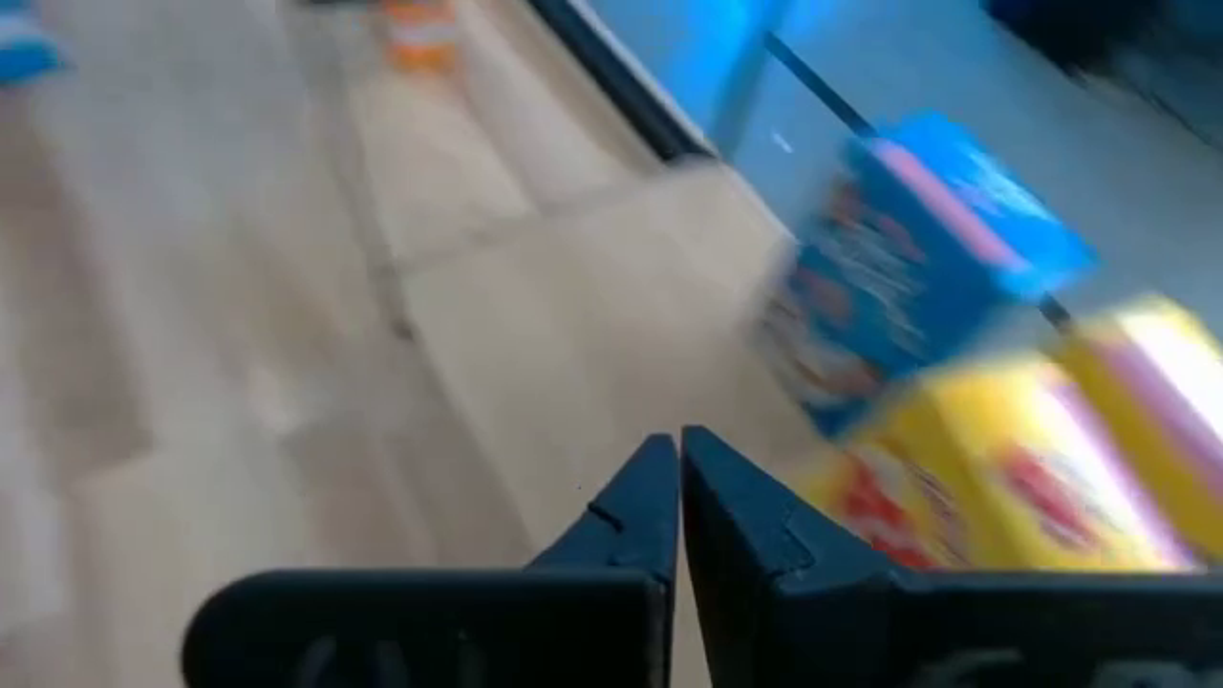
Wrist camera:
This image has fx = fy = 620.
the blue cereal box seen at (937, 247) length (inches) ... 4.9
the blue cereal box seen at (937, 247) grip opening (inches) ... 2.8
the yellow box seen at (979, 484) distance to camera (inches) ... 6.0
